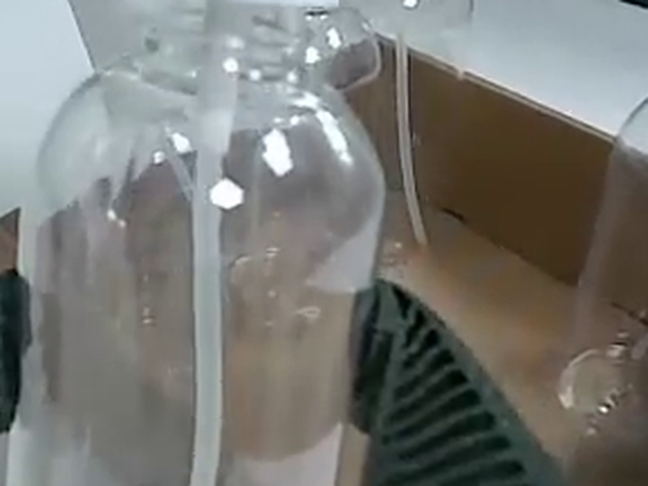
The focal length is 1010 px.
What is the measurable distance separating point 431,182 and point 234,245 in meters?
0.224

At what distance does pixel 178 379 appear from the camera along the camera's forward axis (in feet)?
0.409

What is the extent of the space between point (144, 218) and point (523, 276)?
0.232 metres

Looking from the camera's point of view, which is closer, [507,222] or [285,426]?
[285,426]

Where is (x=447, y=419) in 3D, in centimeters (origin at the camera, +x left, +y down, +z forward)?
(-1.3, 1.8, 10.9)

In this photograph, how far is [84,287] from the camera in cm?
12.2

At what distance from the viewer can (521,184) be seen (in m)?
0.320

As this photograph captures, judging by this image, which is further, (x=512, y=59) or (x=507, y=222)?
(x=512, y=59)

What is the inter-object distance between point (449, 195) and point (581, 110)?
0.110m

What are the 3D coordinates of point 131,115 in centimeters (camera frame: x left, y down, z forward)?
(2.3, -1.5, 11.7)

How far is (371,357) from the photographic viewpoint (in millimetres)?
132

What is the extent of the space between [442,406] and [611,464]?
0.187 m

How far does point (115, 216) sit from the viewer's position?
0.118 meters

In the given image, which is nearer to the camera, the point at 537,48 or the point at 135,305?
the point at 135,305

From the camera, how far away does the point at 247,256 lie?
0.118 metres

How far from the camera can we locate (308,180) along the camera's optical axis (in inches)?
4.68

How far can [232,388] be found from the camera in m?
0.125
